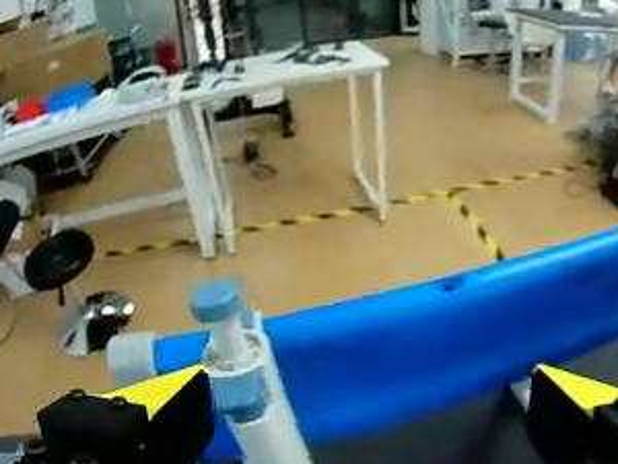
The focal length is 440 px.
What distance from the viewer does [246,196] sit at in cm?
236.4

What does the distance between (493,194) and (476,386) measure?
2.062m

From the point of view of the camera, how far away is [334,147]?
2.732 meters

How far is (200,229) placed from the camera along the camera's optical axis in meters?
1.897

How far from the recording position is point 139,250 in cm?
209.3

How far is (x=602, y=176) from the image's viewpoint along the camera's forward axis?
2.061 meters

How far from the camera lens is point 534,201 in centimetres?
196.9

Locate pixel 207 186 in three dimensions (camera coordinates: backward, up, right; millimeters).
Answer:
(-2055, 212, -491)

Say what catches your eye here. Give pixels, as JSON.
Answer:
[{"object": "pipette", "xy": [260, 427]}]

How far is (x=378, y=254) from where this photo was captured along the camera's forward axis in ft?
5.995

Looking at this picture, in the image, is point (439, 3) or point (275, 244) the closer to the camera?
point (275, 244)

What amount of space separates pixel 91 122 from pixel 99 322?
0.802 meters

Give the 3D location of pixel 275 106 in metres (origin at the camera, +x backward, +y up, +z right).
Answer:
(-2.996, 0.880, -0.252)

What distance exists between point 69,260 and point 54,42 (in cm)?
325.3

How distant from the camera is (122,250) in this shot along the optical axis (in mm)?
2116

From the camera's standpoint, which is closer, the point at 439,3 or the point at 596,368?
the point at 596,368

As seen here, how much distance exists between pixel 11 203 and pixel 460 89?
10.879 ft
